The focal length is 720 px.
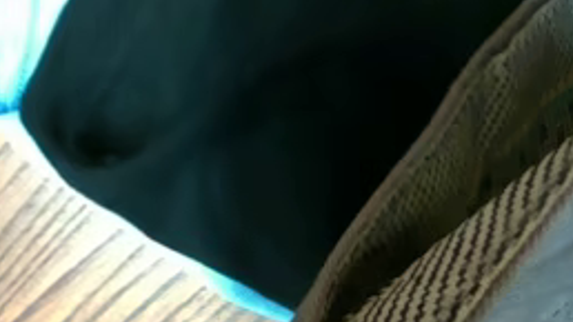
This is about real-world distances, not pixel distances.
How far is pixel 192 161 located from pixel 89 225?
50mm

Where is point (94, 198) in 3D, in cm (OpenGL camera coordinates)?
(-6.4, -1.2, -23.9)

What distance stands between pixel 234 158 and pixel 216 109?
0.055 ft

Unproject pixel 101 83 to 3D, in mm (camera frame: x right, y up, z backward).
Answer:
(-59, 25, -230)

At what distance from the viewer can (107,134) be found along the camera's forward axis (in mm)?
233

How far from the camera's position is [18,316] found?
0.26m

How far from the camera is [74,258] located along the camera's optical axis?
0.26 meters

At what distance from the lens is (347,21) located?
22.8 cm

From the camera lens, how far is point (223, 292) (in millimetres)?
261

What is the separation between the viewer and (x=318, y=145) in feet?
0.77

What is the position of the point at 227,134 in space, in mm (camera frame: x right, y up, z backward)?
(-19, 9, -232)

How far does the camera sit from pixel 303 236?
9.43 inches

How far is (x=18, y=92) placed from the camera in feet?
0.77

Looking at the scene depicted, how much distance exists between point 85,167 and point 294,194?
69 mm

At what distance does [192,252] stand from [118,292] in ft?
0.12

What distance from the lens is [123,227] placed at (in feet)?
0.84

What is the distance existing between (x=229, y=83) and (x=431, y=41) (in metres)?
0.07
